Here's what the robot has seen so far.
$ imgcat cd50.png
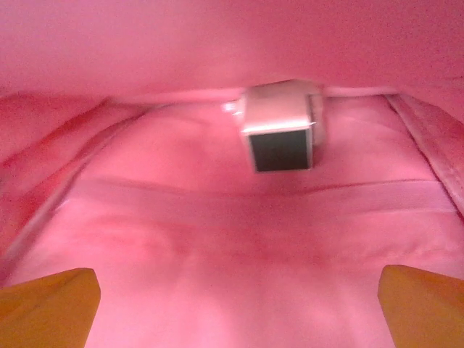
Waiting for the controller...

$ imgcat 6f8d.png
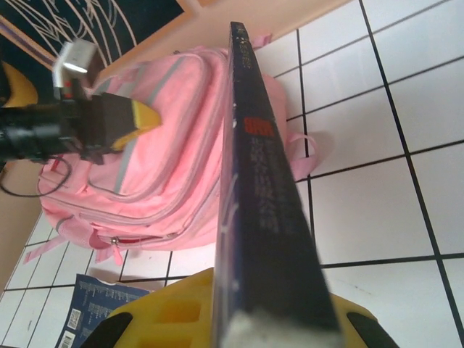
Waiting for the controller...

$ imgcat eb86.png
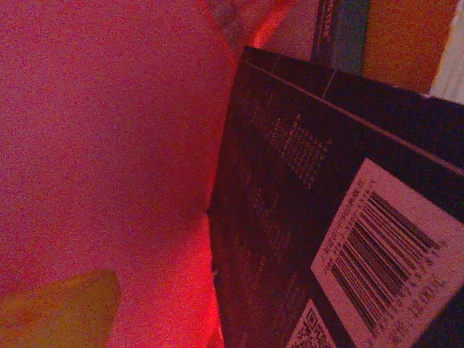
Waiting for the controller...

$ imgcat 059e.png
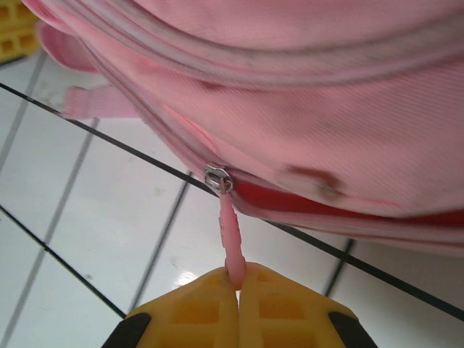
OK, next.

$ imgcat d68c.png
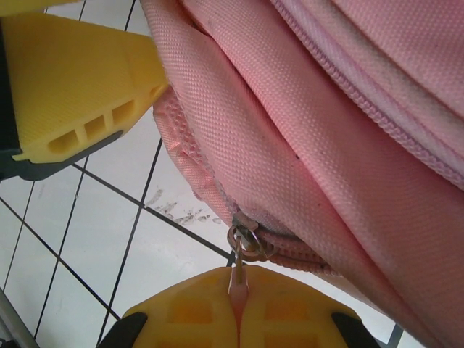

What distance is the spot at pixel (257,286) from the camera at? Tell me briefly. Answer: Maybe 75 mm.
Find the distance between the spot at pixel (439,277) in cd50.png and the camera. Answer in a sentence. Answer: I'd say 78 mm.
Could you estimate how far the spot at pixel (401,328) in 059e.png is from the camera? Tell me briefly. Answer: Around 126 mm.
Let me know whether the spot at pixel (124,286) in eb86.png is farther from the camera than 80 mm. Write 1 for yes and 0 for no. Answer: 1
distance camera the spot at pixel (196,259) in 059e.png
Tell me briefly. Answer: Roughly 170 mm.
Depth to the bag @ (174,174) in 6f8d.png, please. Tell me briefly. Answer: 336 mm, roughly.
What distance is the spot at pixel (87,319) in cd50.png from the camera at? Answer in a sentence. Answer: Its depth is about 88 mm.
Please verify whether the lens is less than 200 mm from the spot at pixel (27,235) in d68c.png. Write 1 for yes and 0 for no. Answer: 0
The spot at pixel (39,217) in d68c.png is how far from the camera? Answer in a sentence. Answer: It's 342 mm away.
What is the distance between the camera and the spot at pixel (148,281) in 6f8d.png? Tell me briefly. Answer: Depth: 391 mm.
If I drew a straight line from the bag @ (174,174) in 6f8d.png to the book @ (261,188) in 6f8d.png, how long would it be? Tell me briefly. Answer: approx 288 mm
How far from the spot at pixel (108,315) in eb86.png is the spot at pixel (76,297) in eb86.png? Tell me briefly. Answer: Best guess: 19 mm.
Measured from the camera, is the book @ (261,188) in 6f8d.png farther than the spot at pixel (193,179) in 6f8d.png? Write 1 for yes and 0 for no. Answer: 0
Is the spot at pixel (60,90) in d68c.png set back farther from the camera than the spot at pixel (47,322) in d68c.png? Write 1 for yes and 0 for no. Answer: 0
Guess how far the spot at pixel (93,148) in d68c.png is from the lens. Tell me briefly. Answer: Looks like 113 mm.
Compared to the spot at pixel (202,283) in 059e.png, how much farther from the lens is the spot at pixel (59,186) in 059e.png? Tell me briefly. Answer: Just about 152 mm.
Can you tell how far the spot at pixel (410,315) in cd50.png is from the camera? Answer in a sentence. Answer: The camera is 77 mm from the spot at pixel (410,315) in cd50.png.
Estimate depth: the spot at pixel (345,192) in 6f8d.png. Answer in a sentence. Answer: I'd estimate 294 mm.
